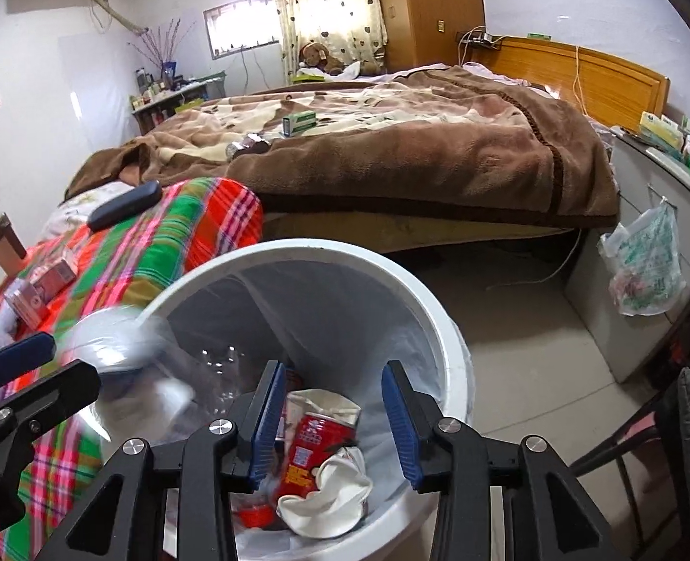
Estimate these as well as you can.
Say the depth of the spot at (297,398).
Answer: Approx. 24.2 cm.
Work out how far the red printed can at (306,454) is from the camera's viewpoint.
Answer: Approx. 19.4 cm.
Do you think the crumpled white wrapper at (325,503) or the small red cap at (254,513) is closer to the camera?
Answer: The crumpled white wrapper.
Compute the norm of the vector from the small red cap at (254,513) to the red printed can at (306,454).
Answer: Approx. 7.3 cm.
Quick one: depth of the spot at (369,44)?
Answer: Approx. 193.1 cm.
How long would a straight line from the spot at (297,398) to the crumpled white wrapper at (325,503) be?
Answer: Approx. 12.6 cm.
